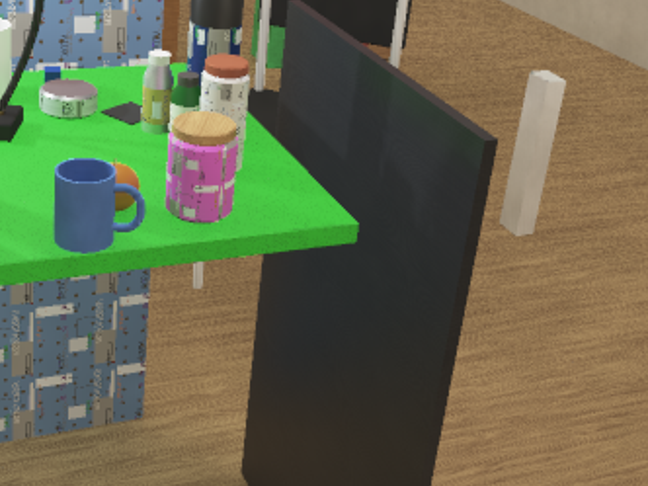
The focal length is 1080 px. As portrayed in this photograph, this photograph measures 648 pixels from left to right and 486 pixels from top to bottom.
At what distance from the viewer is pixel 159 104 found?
1507mm

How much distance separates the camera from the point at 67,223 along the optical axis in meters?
1.194

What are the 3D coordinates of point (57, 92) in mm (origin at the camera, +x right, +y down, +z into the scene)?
(-386, -217, 1534)

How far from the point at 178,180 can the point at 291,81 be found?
2.103 ft

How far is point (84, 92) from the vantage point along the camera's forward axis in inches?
60.86

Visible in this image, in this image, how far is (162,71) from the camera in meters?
1.490

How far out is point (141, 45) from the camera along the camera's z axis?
6.632ft

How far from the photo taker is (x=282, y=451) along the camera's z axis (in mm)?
2108

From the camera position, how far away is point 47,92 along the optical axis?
5.020ft

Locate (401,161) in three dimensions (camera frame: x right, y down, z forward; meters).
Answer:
(0.110, -0.118, 1.563)

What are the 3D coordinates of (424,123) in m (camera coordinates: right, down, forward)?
(0.138, -0.164, 1.493)

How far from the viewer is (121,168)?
4.215 ft

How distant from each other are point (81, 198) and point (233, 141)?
204 millimetres

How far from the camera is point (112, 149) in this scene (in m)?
1.467

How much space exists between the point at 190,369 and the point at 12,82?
4.275ft
